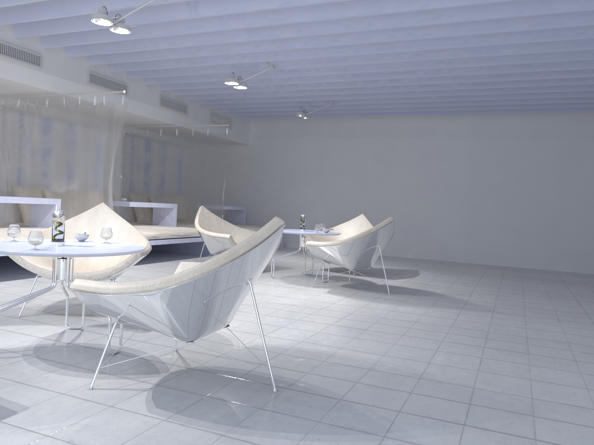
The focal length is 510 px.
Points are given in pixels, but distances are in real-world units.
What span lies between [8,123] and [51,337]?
4.54 meters

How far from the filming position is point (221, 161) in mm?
7756

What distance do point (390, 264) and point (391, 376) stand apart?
5439 millimetres

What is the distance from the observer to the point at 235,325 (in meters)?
3.40

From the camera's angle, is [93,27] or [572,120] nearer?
[93,27]

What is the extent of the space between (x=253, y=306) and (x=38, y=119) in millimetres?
3944

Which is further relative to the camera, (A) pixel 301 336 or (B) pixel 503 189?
(B) pixel 503 189

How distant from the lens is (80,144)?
19.3 feet

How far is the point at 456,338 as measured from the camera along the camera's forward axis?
3374 millimetres

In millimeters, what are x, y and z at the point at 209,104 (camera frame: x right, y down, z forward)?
(-1478, -1995, 8651)

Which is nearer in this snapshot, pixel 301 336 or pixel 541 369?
pixel 541 369

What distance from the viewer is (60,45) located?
572cm

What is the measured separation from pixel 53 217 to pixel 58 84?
406cm

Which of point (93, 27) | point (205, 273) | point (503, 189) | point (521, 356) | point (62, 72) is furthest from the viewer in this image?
point (503, 189)

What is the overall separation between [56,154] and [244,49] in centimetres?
252

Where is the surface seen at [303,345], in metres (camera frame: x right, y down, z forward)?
(0.04, 0.72, 3.01)

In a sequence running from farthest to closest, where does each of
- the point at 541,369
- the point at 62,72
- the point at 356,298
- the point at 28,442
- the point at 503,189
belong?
1. the point at 503,189
2. the point at 62,72
3. the point at 356,298
4. the point at 541,369
5. the point at 28,442

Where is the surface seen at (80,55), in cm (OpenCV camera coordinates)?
(-255, -197, 607)

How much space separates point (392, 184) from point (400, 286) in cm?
401

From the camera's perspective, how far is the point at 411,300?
473 cm

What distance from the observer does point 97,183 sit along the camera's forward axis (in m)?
5.79

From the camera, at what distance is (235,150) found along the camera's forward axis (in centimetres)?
1057

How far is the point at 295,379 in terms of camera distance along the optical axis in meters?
2.40
